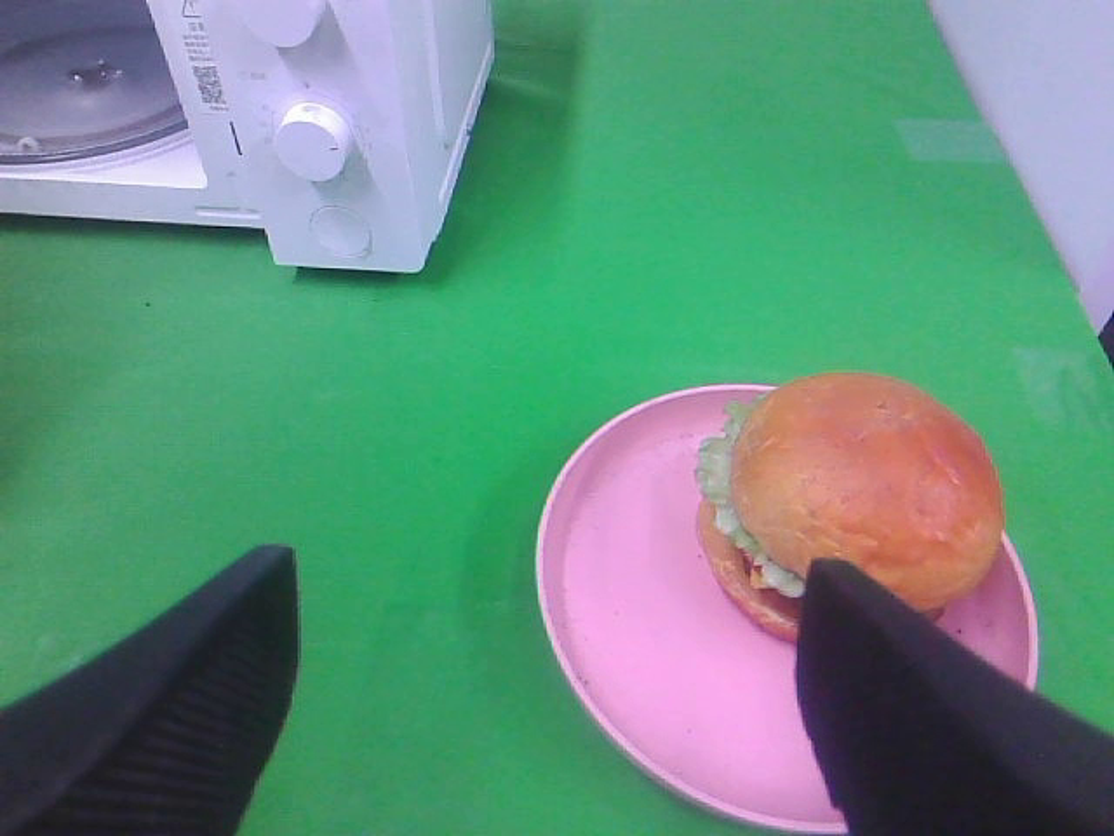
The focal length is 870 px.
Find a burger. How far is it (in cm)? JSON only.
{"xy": [864, 498], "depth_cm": 31.8}
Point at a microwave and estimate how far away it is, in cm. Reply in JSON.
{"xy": [375, 122], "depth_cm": 45.2}
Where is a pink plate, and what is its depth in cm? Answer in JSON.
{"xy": [646, 608], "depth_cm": 38.2}
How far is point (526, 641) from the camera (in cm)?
37.7
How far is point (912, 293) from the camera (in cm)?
52.9
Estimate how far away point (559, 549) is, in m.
0.392
